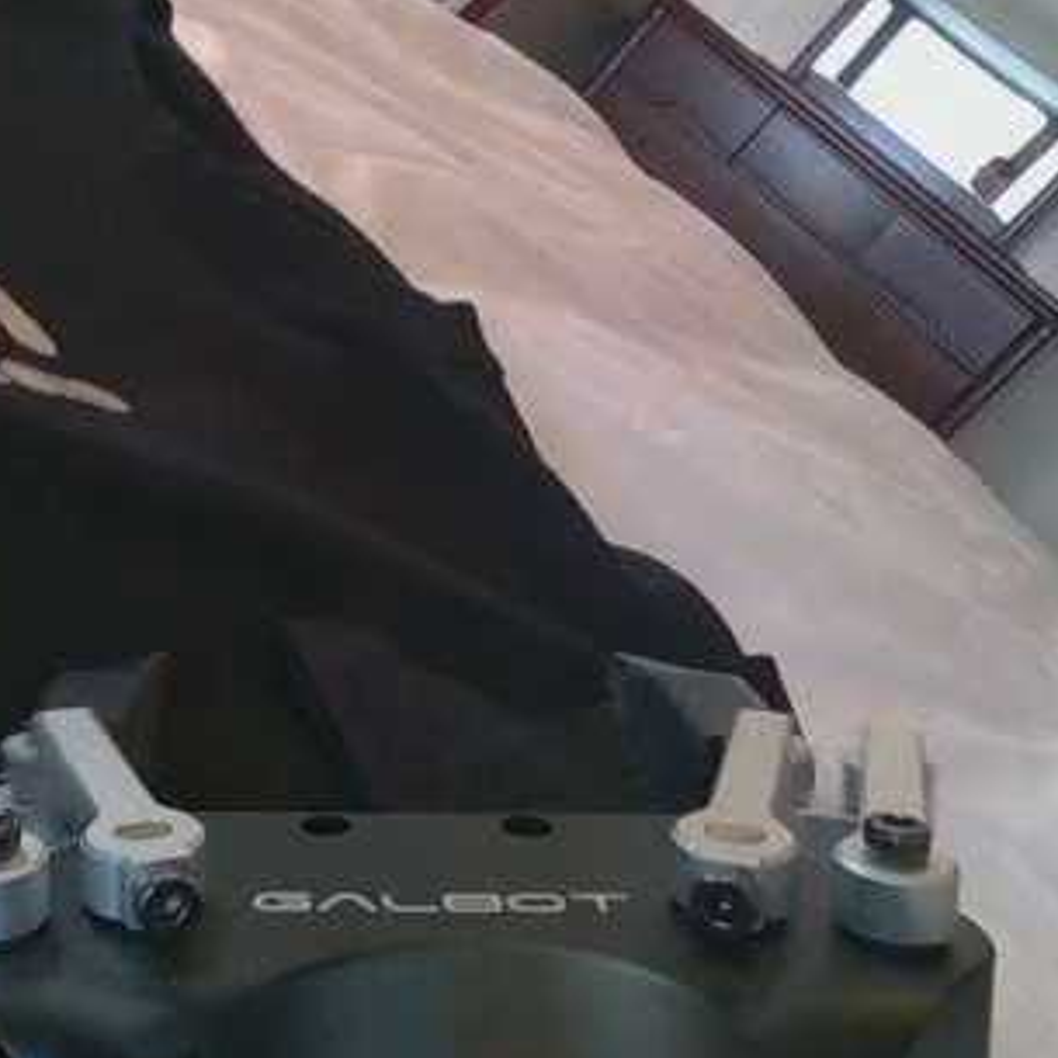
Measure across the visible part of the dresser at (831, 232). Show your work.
True span: about 109.2 cm
Edge pixels: (612, 55), (1008, 376)
Apparent span = sqrt((1008 - 612)^2 + (376 - 55)^2) = 510 px
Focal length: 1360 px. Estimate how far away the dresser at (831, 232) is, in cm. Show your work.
Distance from the camera = focal length * true span / apparent span = 1360 * 109.2 / 510 = 291.2 cm
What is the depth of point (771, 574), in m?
0.526
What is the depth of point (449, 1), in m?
3.060
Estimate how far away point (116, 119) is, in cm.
40.5
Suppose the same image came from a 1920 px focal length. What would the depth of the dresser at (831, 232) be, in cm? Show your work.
Distance from the camera = focal length * true span / apparent span = 1920 * 109.2 / 510 = 411.1 cm
